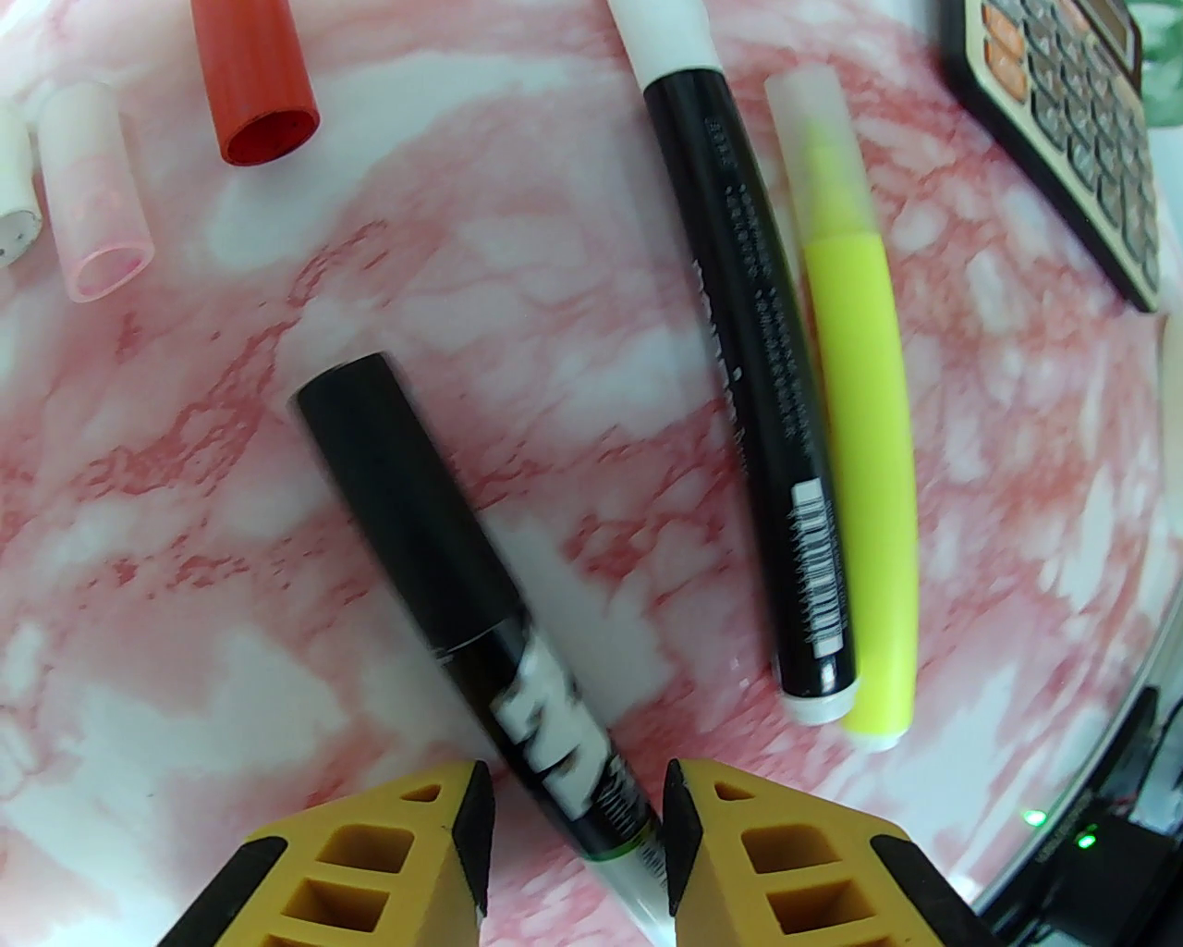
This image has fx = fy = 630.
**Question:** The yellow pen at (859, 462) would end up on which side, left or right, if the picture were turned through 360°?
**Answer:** right

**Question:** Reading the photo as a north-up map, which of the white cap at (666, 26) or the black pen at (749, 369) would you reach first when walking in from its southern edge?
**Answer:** the black pen

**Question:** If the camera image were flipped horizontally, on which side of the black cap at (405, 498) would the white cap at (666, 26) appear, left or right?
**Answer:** left

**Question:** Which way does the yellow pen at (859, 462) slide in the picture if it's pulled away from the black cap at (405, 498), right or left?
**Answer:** right

